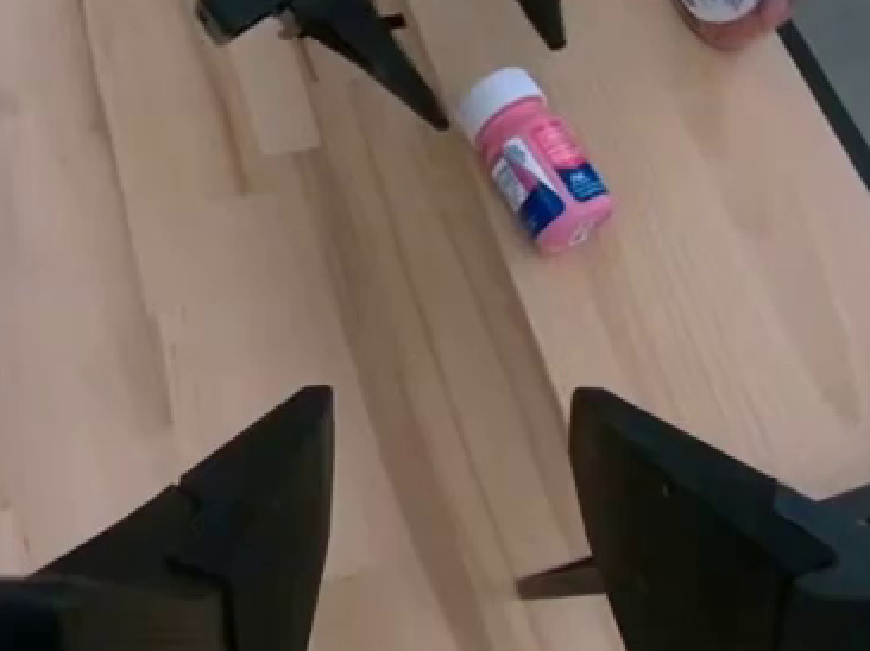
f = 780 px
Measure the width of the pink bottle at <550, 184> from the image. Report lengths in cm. 3.7 centimeters
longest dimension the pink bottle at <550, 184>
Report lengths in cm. 8.1 centimeters
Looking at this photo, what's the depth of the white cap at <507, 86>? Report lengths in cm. 33.6 centimeters
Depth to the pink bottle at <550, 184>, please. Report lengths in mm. 323 millimeters
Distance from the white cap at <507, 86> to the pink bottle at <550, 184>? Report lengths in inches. 1.9 inches
